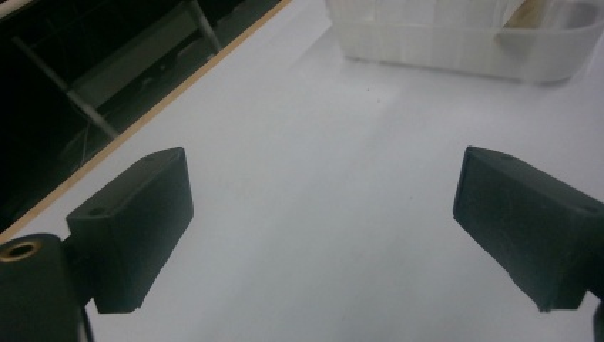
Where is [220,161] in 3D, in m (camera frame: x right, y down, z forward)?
(-0.080, -0.009, 0.302)

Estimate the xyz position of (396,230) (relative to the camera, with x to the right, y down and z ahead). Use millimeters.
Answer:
(63, 39, 204)

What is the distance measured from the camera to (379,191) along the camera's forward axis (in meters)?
0.228

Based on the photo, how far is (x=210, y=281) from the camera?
0.221m

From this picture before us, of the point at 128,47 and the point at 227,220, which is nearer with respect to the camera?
the point at 227,220

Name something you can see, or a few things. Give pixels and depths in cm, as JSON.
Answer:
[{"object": "container", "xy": [462, 39], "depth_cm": 24.8}]

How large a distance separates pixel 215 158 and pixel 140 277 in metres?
0.245

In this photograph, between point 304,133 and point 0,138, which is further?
point 0,138

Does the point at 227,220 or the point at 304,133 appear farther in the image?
the point at 304,133

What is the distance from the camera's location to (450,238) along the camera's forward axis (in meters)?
0.191

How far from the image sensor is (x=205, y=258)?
9.23 inches

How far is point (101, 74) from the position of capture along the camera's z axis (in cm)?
154.8

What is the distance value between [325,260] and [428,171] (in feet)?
0.324

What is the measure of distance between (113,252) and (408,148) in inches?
8.75

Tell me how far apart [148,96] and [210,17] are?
0.809 meters

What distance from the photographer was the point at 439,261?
184mm

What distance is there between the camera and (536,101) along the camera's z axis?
238 mm

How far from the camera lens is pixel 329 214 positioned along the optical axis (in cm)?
22.8
